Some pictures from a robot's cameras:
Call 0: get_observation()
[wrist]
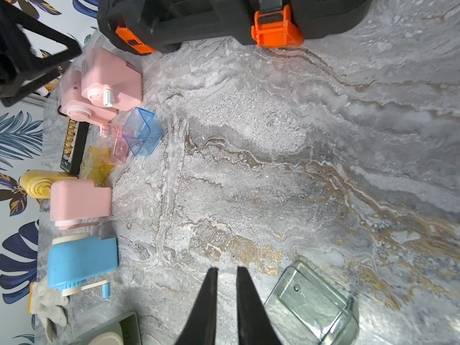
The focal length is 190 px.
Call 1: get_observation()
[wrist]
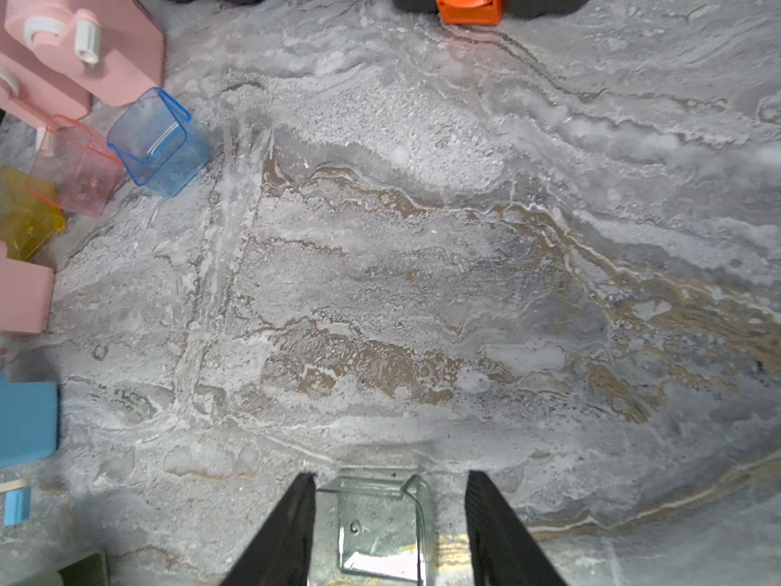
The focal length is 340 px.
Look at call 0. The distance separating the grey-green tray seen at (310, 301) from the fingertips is 12.2 centimeters.
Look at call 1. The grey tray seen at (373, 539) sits 11.1 centimeters from the gripper's fingertips.
